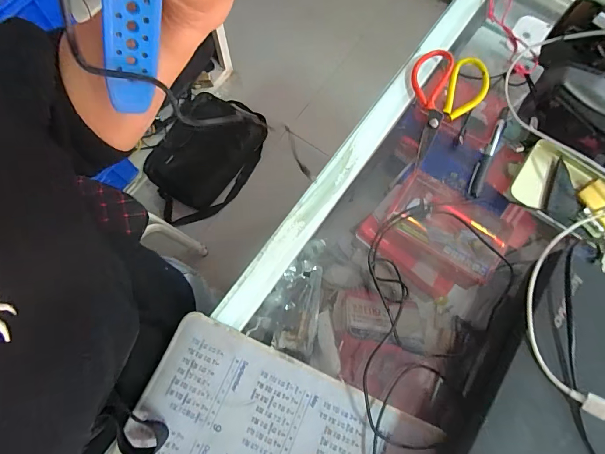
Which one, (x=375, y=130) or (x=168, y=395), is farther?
(x=375, y=130)

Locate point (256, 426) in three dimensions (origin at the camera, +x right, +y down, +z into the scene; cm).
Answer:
(-4.5, 19.2, 33.8)

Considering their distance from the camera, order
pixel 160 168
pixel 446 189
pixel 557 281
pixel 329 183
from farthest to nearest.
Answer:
pixel 160 168 > pixel 446 189 > pixel 329 183 > pixel 557 281

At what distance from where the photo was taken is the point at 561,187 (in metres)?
0.41

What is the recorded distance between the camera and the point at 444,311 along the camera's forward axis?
677 millimetres

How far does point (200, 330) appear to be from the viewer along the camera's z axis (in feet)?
1.19

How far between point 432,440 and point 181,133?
131.5cm

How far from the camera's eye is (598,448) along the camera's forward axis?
10.75 inches

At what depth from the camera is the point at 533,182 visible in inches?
16.06

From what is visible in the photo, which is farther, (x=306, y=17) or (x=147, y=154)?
(x=306, y=17)

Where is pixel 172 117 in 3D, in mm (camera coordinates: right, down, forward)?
(-500, -423, 1351)

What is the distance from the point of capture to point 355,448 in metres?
0.33

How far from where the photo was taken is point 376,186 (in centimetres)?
70.5

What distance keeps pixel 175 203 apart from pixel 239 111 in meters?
0.45

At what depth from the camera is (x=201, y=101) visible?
4.622ft

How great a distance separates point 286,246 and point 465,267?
24.5 centimetres

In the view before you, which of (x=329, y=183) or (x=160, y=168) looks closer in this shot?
(x=329, y=183)

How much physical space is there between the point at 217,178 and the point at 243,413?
1.10m

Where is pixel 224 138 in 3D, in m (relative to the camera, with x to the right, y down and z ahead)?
(-0.309, -0.350, 1.384)

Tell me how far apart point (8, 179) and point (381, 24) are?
183.2 centimetres

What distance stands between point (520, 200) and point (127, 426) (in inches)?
18.78

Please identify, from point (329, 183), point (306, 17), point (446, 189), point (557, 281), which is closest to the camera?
point (557, 281)

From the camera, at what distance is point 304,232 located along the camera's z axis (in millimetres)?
404
